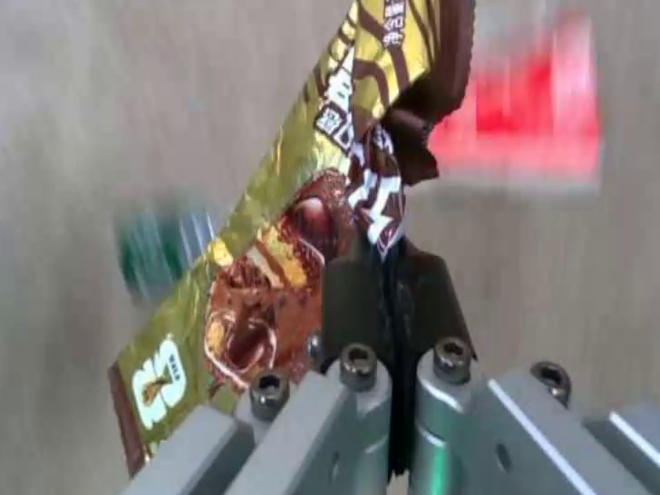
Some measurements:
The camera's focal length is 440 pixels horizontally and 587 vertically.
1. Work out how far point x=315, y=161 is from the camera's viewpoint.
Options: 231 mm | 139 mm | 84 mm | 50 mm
139 mm
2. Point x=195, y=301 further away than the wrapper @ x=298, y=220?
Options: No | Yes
Yes
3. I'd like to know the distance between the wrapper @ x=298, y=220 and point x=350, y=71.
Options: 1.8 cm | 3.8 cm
3.8 cm
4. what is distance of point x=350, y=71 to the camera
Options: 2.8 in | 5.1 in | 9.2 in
5.1 in
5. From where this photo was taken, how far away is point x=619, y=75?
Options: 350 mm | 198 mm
350 mm
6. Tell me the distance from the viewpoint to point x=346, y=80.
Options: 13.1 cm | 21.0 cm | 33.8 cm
13.1 cm
